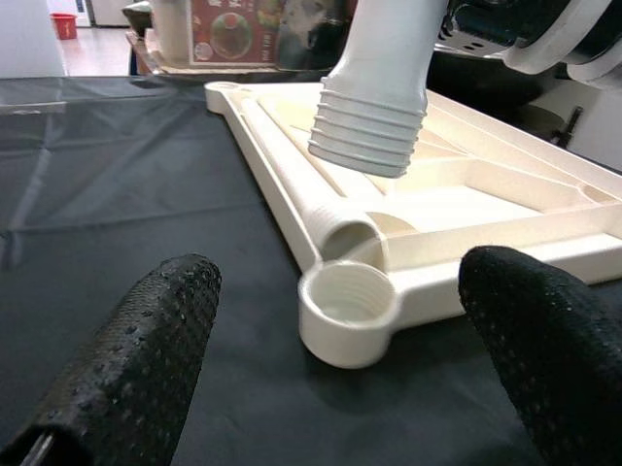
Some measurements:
For this image, is the camera closer to the round threaded socket at (345, 302) or not, when compared with the spot at (265, 229)? (Y/N)

Y.

Could you estimate how far the spot at (108, 150) is from the camera? I need it in centimeters.

45.2 cm.

Checking: how far is the spot at (526, 317) from my camera right now? I need it in centimeters.

7.4 cm.

Distance of the spot at (113, 253) from the lens? I need it in centimeters.

30.8 cm.

Is the spot at (431, 450) less than 50 cm out from the lens? (Y/N)

Y.

Please tell me the depth of the spot at (105, 183) as seen from the camera. I need it in centimeters.

39.4 cm.

Tell me how far into the scene the spot at (569, 417) sits, measured from the camera. I need it in centimeters.

6.2 cm.

